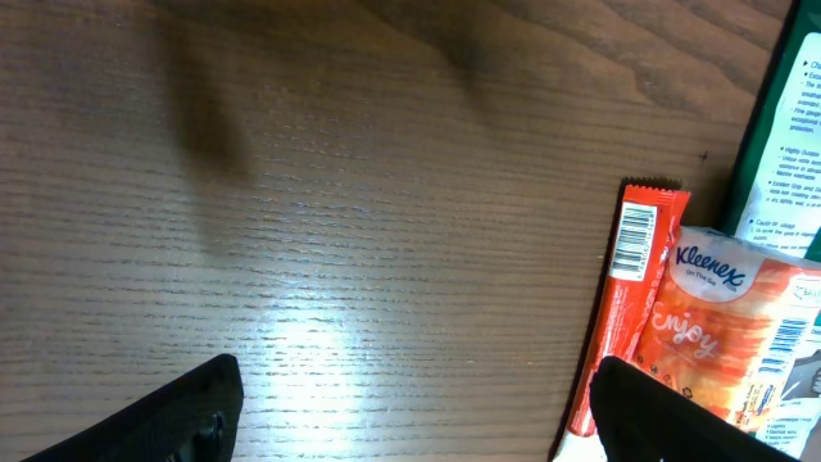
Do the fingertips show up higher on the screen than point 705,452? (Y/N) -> Y.
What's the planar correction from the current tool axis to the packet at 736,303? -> Right by 12.3 cm, down by 2.1 cm.
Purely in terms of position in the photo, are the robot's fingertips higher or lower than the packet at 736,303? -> Lower.
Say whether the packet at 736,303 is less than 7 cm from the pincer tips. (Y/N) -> N.
